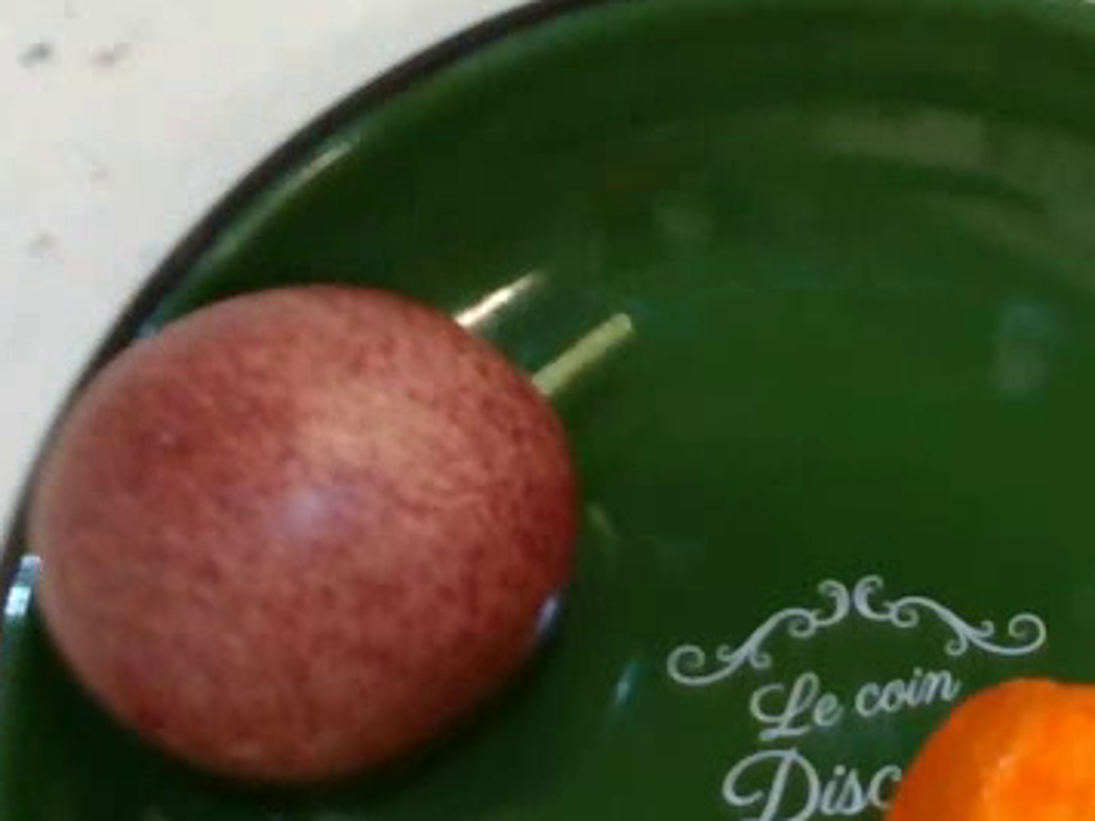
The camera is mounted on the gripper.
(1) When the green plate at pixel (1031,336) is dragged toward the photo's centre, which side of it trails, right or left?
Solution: Right
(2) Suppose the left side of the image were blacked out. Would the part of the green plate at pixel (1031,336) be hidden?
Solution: No
